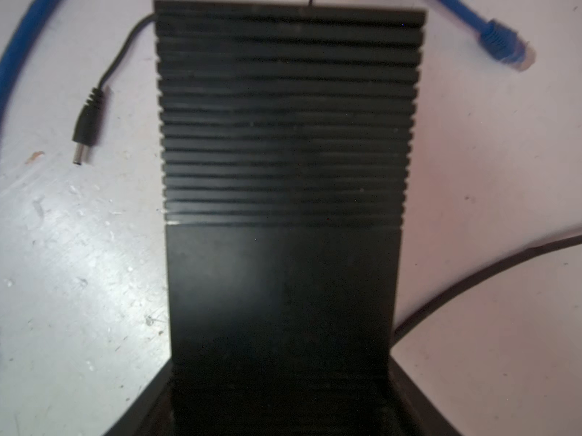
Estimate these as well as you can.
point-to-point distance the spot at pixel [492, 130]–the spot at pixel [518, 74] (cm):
4.1
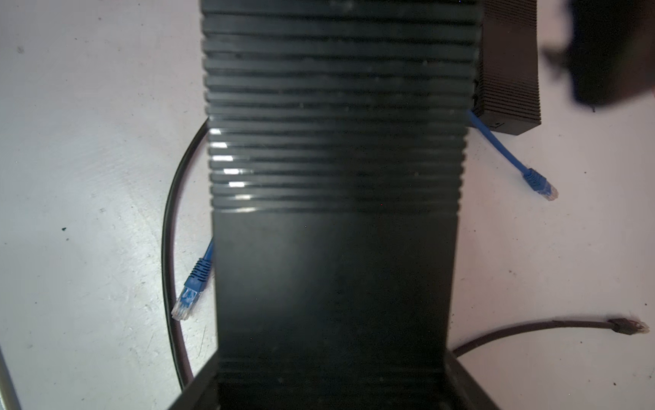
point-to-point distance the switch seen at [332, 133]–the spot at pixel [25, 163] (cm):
26.8
